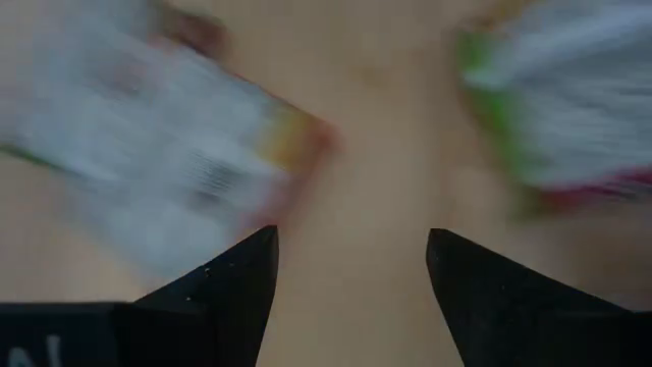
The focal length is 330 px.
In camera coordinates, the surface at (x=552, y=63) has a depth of 6in.
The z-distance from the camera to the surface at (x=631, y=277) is 6in.
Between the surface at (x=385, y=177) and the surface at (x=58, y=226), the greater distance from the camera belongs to the surface at (x=58, y=226).
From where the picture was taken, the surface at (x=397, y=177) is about 7in away.
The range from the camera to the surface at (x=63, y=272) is 9in.
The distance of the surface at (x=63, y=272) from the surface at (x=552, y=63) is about 12in.
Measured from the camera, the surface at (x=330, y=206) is 7in away.
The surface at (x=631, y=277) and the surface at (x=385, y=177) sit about 5in from each other.
